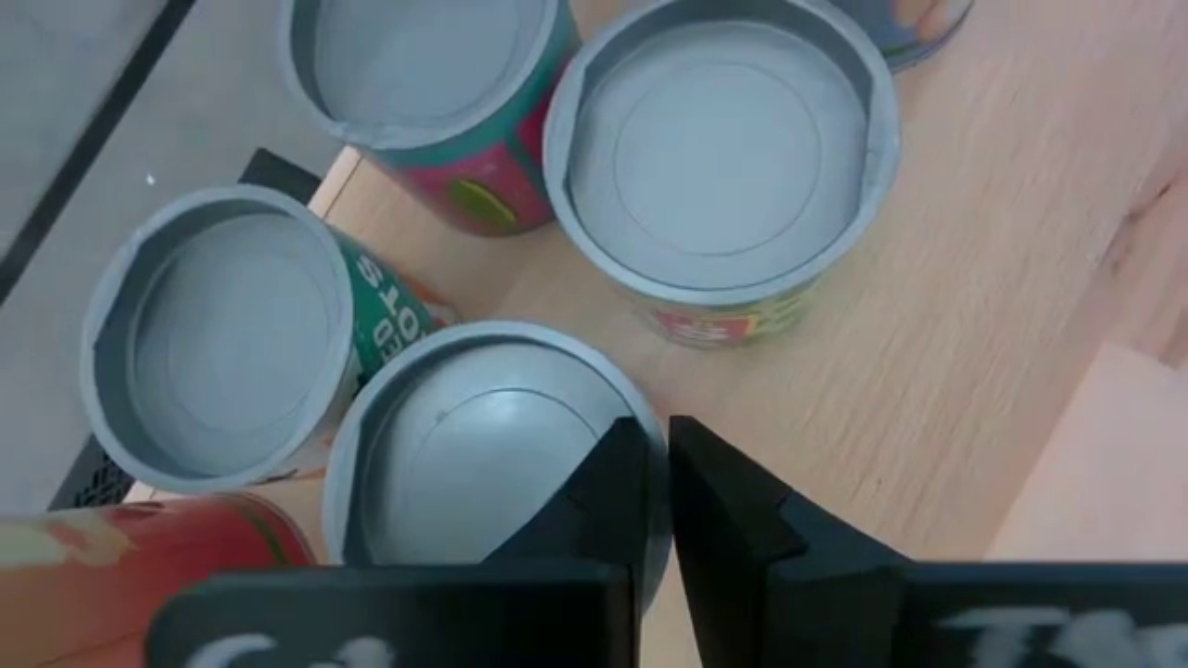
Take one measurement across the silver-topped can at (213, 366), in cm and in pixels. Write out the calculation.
Real size ≈ 6.3 cm
Opposite edges: (124, 467), (333, 232)
Size in pixels = √((333 - 124)² + (467 - 232)²) = 314 px
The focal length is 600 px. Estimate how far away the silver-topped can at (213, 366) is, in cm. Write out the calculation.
Depth = focal length × real size / size in pixels = 600 × 6.3 / 314 = 12.0 cm
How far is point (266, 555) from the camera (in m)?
0.154
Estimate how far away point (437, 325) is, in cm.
15.1
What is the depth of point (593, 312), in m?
0.164
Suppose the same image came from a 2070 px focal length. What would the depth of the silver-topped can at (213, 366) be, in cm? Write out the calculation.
Depth = focal length × real size / size in pixels = 2070 × 6.3 / 314 = 41.5 cm
